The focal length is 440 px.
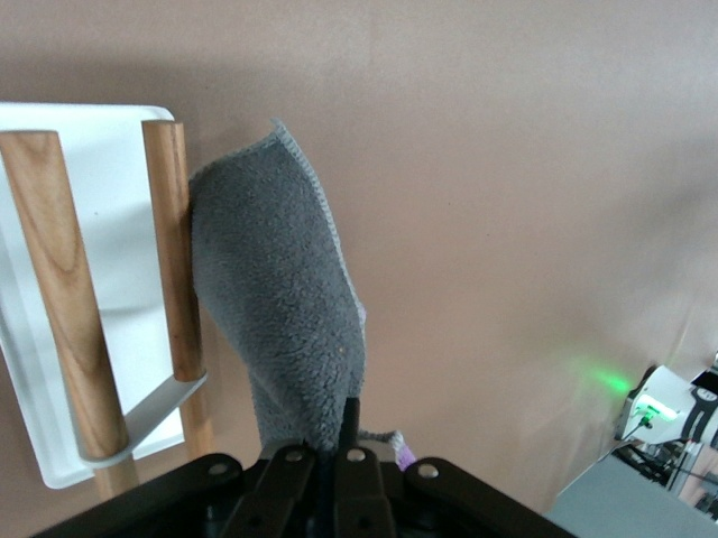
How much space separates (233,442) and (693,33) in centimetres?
77.1

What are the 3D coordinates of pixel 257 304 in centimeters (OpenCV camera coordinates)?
(-3.7, 1.1, 15.3)

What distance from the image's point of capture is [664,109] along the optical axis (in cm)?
62.3

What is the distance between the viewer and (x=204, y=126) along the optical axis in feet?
0.881

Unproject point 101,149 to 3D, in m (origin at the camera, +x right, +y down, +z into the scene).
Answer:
(-0.144, -0.069, 0.238)

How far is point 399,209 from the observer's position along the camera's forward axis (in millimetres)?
389

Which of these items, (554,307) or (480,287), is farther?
(554,307)

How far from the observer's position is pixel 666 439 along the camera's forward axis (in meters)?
1.067

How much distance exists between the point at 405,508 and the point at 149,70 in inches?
9.99

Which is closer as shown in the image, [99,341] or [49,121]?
[99,341]

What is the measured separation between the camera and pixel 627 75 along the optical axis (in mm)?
534

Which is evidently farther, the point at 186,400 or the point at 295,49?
the point at 295,49

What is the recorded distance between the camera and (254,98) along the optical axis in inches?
11.03

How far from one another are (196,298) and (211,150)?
0.121 meters

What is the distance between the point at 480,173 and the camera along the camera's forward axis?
436 mm

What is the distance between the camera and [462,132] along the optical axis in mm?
402

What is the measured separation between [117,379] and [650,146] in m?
0.735

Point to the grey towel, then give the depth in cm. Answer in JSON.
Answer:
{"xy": [282, 303], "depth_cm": 15.2}
